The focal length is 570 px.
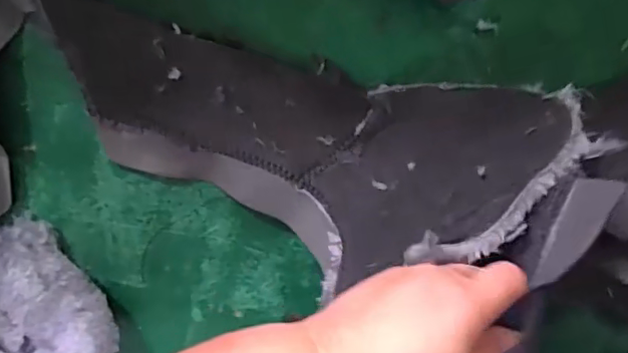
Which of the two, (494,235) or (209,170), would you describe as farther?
(209,170)

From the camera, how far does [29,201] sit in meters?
0.491

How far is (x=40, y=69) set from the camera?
1.591 ft

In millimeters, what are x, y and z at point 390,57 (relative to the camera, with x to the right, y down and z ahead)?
(63, -97, 463)

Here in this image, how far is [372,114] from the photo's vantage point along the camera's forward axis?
449mm

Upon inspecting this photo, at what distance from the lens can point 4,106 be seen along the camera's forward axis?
47.4 cm

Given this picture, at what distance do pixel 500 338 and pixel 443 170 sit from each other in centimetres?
14.0

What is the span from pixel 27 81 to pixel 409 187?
1.090ft

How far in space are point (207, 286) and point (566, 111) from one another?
0.319 metres

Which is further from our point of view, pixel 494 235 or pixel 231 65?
pixel 231 65

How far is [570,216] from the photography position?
31.0 centimetres

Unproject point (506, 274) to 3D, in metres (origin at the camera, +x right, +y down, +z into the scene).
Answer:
(0.094, 0.048, 0.274)

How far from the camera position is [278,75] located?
462mm

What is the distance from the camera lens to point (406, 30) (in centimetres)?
46.3

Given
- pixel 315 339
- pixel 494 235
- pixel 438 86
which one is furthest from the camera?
pixel 438 86

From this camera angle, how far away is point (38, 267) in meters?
0.483

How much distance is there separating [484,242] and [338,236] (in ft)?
0.440

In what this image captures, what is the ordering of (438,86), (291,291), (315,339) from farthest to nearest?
(291,291) > (438,86) > (315,339)

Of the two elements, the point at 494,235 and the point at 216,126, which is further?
the point at 216,126

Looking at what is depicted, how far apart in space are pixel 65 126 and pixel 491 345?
38.1 centimetres

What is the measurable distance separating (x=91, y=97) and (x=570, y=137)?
0.353 meters

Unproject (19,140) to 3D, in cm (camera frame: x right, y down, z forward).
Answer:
(-24.6, -3.0, 48.2)

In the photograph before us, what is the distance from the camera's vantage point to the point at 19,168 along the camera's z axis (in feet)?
1.591
